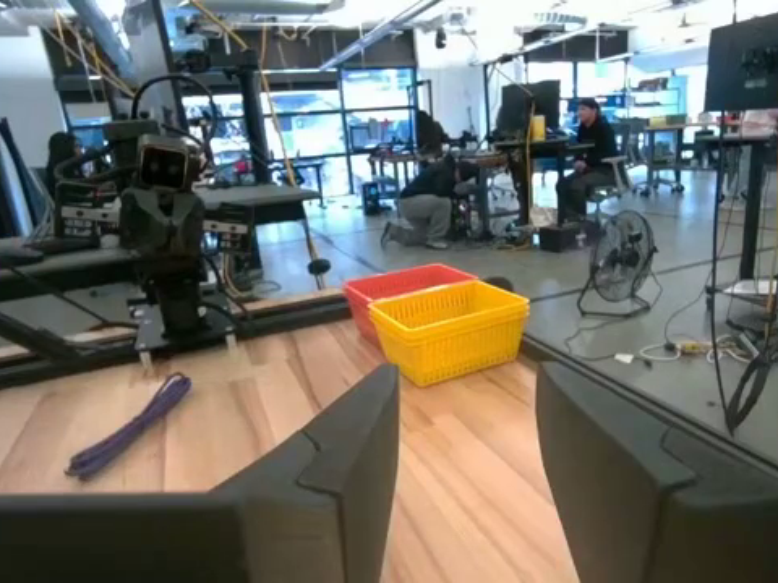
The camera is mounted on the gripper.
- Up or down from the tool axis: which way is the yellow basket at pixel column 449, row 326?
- Down.
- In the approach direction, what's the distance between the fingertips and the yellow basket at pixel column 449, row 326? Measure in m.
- 0.395 meters.
